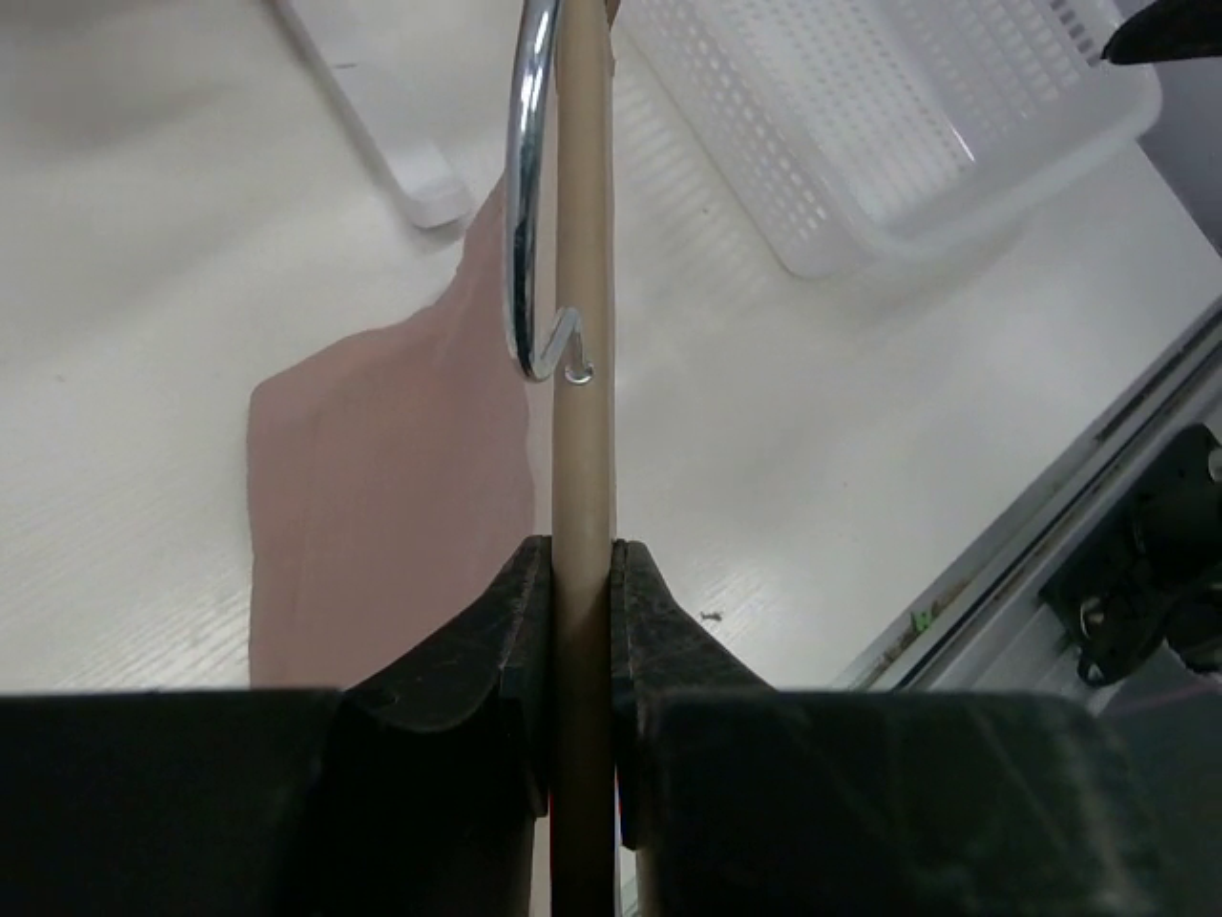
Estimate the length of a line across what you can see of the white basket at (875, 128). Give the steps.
True span: about 24.0 cm
Opposite edges: (701, 138), (1133, 138)
Span in the image = 1133 - 701 = 432 px
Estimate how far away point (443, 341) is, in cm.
38.0
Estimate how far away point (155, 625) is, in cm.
31.4
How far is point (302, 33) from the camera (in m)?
0.38
